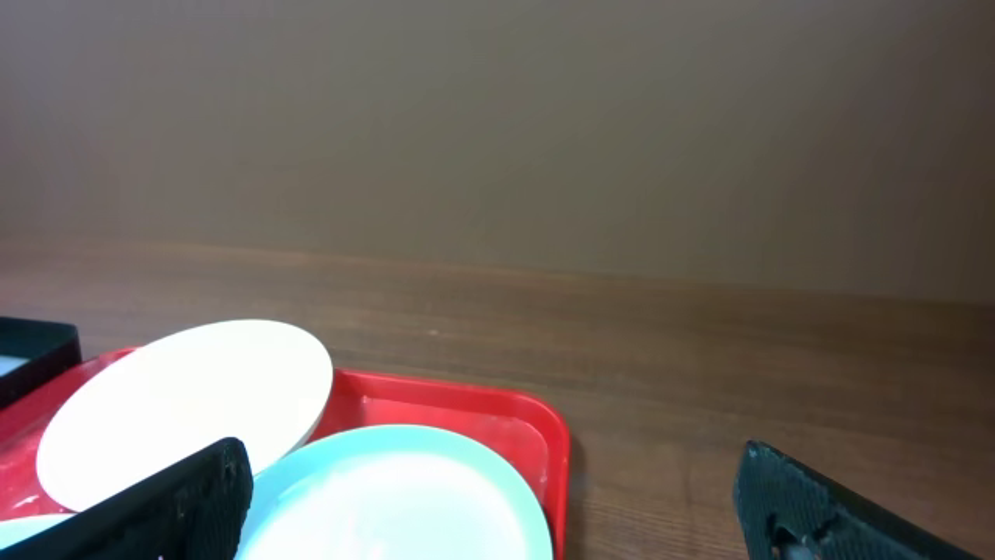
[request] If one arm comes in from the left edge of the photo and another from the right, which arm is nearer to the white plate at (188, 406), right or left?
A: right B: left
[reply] B
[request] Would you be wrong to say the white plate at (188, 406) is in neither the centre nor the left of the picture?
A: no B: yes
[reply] B
